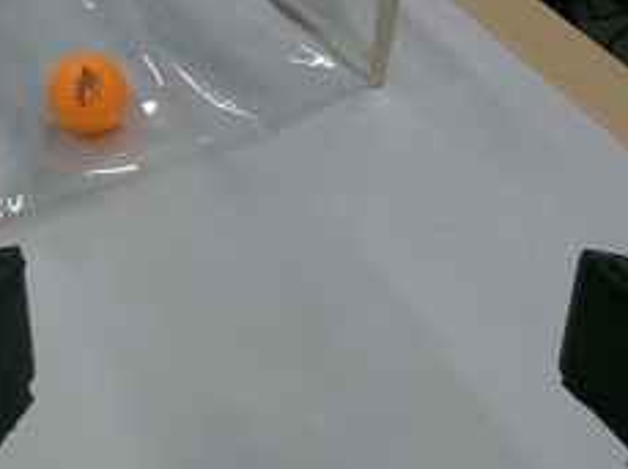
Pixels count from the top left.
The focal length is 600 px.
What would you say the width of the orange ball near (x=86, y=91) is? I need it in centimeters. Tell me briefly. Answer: The span of the orange ball near (x=86, y=91) from edge to edge is 3.9 cm.
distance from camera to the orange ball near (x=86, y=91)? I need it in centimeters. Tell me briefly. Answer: From where the picture was taken, the orange ball near (x=86, y=91) is about 29.1 cm away.
